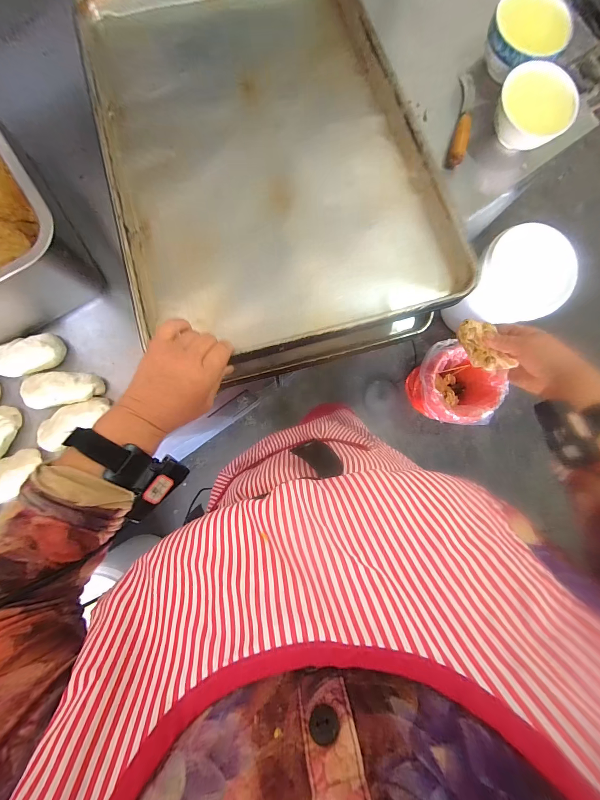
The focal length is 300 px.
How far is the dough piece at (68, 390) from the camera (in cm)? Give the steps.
Edge pixels: (20, 394), (104, 380)
Actual span across the view: about 13.0 cm
Span in the image = sqrt((104 - 20)^2 + (394 - 380)^2) = 85 px
Distance from the camera = focal length * actual span / span in the image = 300 * 13.0 / 85 = 45.9 cm
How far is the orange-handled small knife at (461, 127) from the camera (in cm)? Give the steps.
Edge pixels: (471, 74), (453, 170)
Actual span across the view: about 17.0 cm
Span in the image = sqrt((471 - 453)^2 + (170 - 74)^2) = 98 px
Distance from the camera = focal length * actual span / span in the image = 300 * 17.0 / 98 = 52.0 cm
